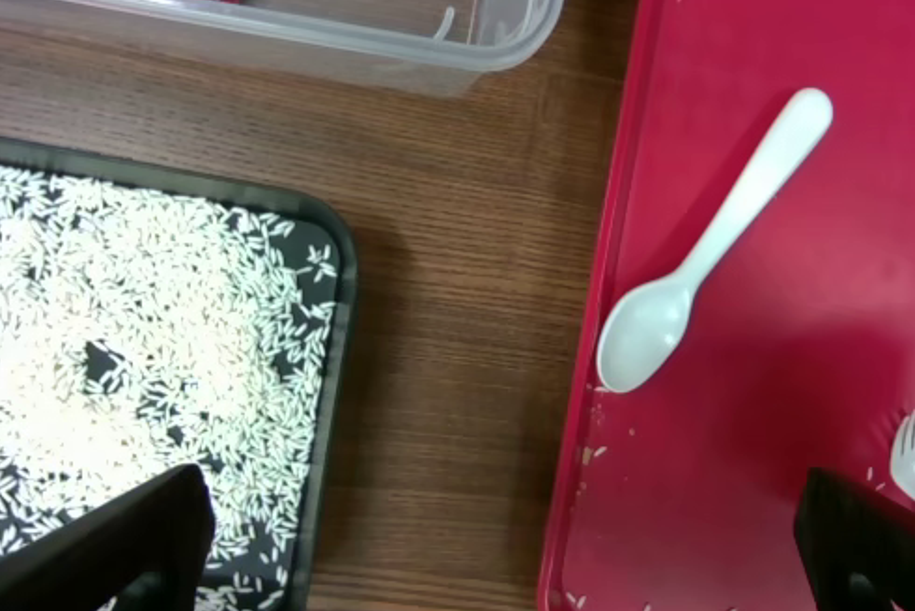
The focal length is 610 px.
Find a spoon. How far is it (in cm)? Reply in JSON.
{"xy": [643, 333], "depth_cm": 26.1}
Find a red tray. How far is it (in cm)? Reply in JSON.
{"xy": [904, 290], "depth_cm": 29.0}
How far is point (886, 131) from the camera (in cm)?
28.0
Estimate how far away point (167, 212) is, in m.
0.225
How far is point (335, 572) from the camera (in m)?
0.256
